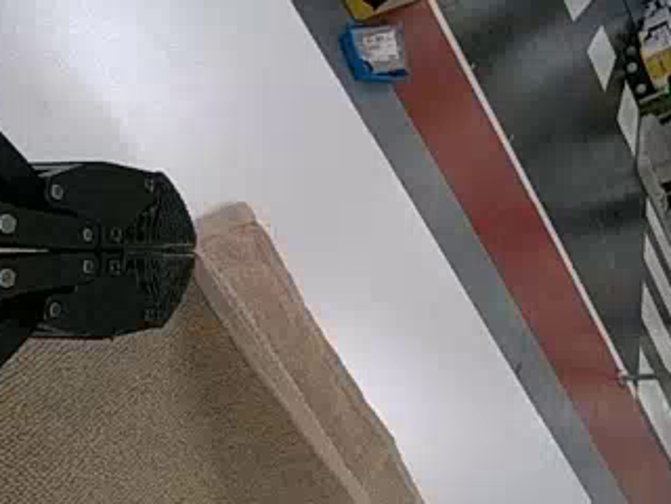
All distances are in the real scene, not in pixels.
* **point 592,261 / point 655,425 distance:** 1361 mm
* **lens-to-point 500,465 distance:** 430 mm
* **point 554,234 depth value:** 2951 mm
